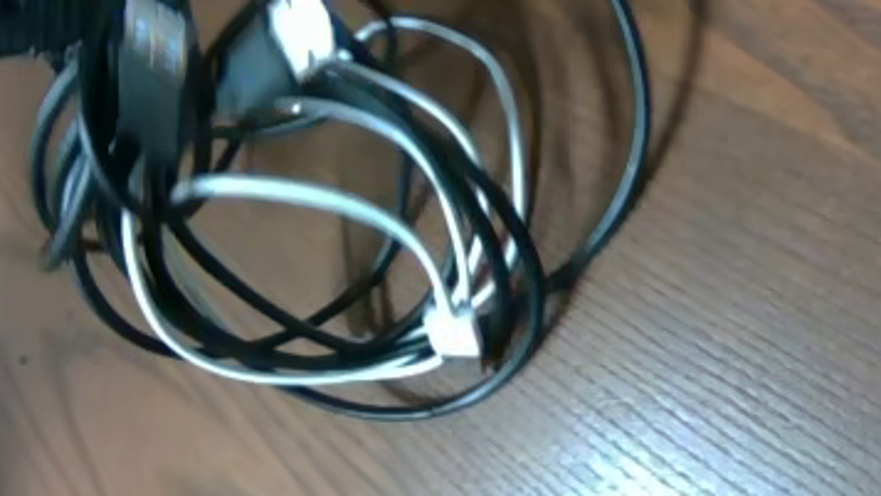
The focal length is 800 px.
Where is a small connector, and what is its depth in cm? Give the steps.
Pixel: (287, 48)
Edge pixels: (247, 28), (303, 80)
Span in the image = √((303 - 247)² + (80 - 28)²) = 76 px
Actual span ≈ 1.7 cm
Distance = focal length × actual span / span in the image = 800 × 1.7 / 76 = 17.9 cm
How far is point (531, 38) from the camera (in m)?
0.229
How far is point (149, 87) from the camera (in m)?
0.172
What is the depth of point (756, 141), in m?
0.197
